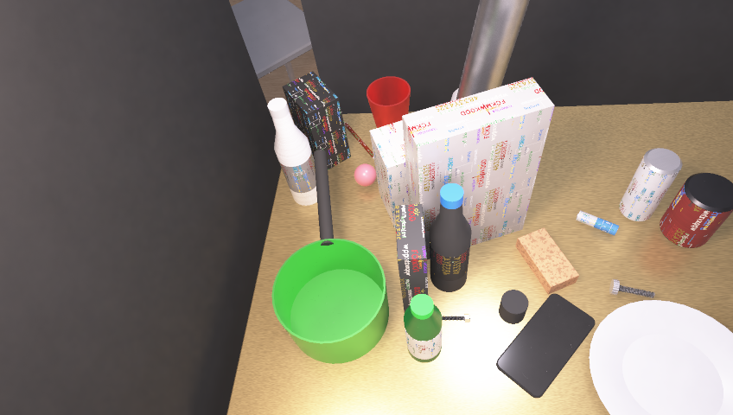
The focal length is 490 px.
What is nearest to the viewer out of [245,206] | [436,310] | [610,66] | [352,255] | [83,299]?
[83,299]

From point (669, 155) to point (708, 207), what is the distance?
9.2 cm

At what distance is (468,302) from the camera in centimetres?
79.2

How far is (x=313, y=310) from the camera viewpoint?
2.657 ft

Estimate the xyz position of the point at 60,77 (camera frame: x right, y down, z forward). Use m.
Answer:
(-0.299, -0.127, 0.483)

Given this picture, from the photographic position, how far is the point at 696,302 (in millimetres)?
750

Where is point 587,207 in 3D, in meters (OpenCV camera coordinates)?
(0.388, 0.001, 0.868)

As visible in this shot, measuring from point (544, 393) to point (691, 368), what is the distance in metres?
0.21

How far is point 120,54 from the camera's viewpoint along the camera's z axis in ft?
1.89

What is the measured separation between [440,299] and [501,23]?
1.393 ft

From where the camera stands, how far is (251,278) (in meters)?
0.98

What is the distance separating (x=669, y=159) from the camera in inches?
29.30

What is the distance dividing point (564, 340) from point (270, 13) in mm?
1554

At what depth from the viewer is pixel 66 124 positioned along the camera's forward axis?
1.605ft

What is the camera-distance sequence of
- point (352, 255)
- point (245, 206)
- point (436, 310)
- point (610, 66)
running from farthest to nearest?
point (610, 66), point (245, 206), point (352, 255), point (436, 310)

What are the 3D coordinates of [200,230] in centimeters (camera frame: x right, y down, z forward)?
(-25.8, 3.6, 77.1)

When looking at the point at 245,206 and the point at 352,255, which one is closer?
the point at 352,255

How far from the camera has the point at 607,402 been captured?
2.191 feet

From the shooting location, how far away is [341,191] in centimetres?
95.2

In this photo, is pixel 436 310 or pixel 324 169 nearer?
pixel 436 310

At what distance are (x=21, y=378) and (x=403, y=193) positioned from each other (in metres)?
0.55

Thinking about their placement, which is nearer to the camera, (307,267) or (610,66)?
(307,267)

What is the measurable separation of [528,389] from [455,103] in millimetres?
412
